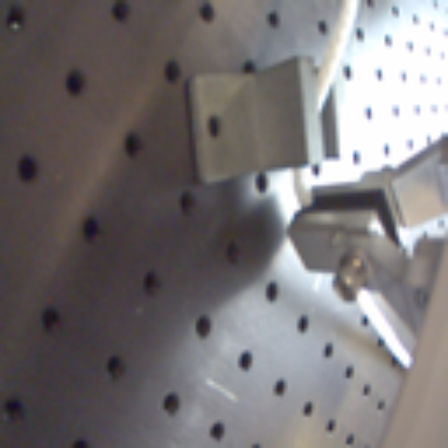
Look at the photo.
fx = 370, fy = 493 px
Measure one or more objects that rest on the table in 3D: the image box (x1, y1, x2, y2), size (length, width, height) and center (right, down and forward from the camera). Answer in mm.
1. gray metal bracket: [189, 60, 326, 182], [37, 30, 29], [11, -28, 130] mm

